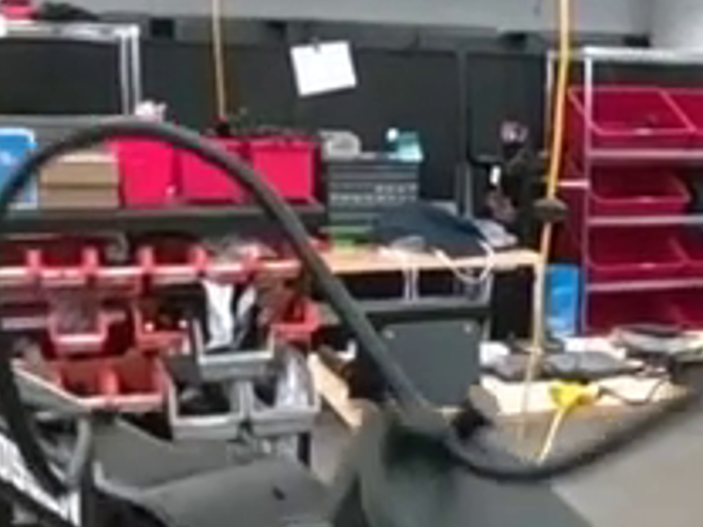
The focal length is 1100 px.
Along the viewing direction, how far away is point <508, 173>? 5.311 meters.
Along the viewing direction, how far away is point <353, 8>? 5.817 meters.
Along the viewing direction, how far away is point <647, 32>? 5.883 meters.
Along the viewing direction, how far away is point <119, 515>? 0.379 meters.
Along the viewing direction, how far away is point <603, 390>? 2.502 meters.
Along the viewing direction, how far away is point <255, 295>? 2.338 meters.
